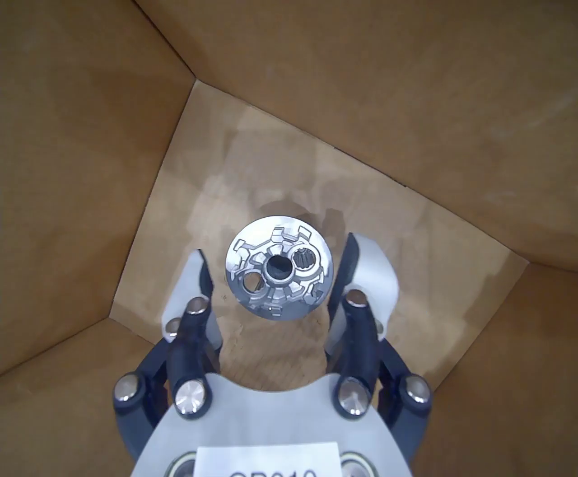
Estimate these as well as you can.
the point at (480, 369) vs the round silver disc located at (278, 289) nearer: The round silver disc located at (278, 289).
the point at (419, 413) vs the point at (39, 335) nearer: The point at (419, 413).
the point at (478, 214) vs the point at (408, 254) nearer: The point at (478, 214).
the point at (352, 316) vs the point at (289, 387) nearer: The point at (352, 316).
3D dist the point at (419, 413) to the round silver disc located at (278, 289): 75 mm.
